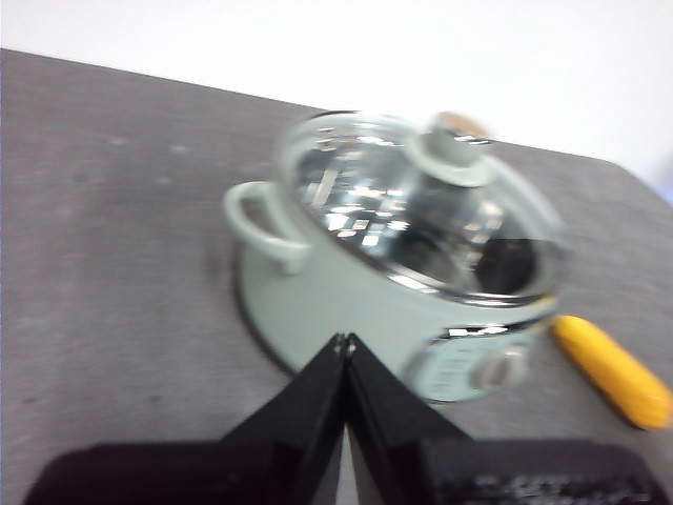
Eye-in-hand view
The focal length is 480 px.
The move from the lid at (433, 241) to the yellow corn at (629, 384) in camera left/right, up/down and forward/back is 17.4cm to the right, 13.3cm down and 3.0cm back.
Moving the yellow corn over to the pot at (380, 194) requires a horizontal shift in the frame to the left.
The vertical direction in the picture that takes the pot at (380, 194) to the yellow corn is down.
